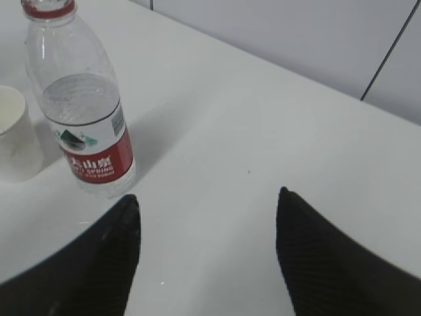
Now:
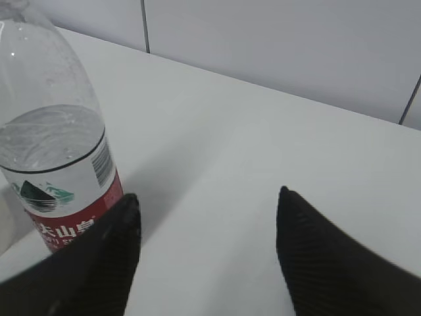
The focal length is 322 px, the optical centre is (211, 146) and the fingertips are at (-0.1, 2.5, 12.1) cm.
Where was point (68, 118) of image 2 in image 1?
[98, 91]
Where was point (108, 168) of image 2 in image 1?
[121, 124]
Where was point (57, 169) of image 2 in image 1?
[88, 124]
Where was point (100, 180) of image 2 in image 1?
[115, 132]
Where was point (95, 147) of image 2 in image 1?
[114, 110]
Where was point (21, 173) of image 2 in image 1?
[63, 125]
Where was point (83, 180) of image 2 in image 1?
[105, 132]
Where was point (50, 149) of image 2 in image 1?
[83, 110]
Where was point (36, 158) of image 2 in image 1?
[73, 115]
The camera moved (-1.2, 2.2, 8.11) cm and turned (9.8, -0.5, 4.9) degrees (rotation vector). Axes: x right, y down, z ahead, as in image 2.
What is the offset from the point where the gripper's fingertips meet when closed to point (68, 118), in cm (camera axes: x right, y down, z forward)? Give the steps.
In image 1: (98, 91)
Lens distortion: small
Corrected for the turn = (98, 91) rotated by (-9.8, 0.5, -4.9) degrees = (101, 156)
Shift in y = 156 - 118 = 38 px
Pixels from centre = 156 - 146 = 10 px
Depth = (focal length * move down - pixels from centre * move ahead) / shift = (322 * 2.2 - 10 * 8.11) / 38 = (708.4 - 81.1) / 38 = 627.3 / 38 = 16.5 cm
Right of the camera = (x - centre x) * depth / focal length = (68 - 211) * 16.5 / 322 = -7.3 cm
Down from the camera = (y - centre y) * depth / focal length = (118 - 146) * 16.5 / 322 = -1.4 cm
Offset = (right, down, depth) - fingertips = (-7.3, -1.4, 16.5) - (-0.1, 2.5, 12.1) = (-7.2, -3.9, 4.4) cm
Would the fingertips close on that exact spot? no
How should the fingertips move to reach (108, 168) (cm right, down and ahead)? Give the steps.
In image 1: (121, 124)
Lens distortion: small
Corrected for the turn = (121, 124) rotated by (-9.8, 0.5, -4.9) degrees = (124, 187)
Shift in y = 187 - 168 = 19 px
Pixels from centre = 187 - 146 = 41 px
Depth = (focal length * move down - pixels from centre * move ahead) / shift = (322 * 2.2 - 41 * 8.11) / 19 = (708.4 - 332.51) / 19 = 375.89 / 19 = 19.8 cm
Right of the camera = (x - centre x) * depth / focal length = (108 - 211) * 19.8 / 322 = -6.3 cm
Down from the camera = (y - centre y) * depth / focal length = (168 - 146) * 19.8 / 322 = 1.4 cm
Offset = (right, down, depth) - fingertips = (-6.3, 1.4, 19.8) - (-0.1, 2.5, 12.1) = (-6.2, -1.1, 7.7) cm
Would the fingertips close on that exact spot? no
